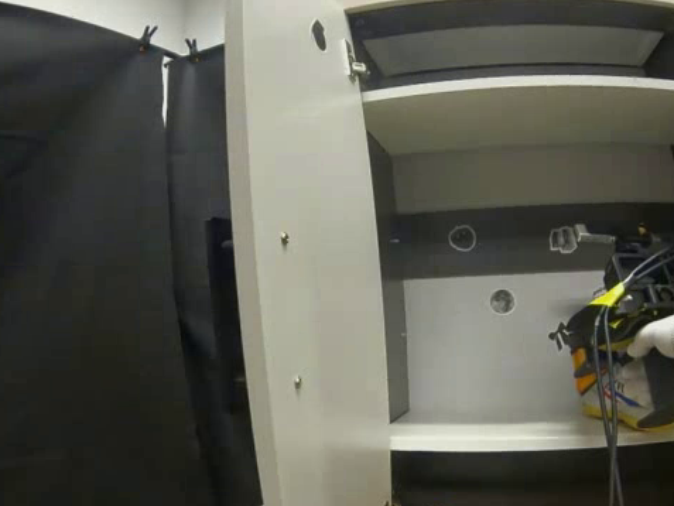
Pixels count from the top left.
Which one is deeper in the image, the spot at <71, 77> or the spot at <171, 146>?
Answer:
the spot at <171, 146>
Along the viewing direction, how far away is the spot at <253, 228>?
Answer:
24.5 centimetres
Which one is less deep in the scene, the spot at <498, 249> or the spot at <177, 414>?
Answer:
the spot at <498, 249>
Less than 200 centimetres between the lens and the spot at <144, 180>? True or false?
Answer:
true
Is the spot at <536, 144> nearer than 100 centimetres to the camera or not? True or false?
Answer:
true
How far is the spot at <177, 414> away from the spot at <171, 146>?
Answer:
81.7 centimetres
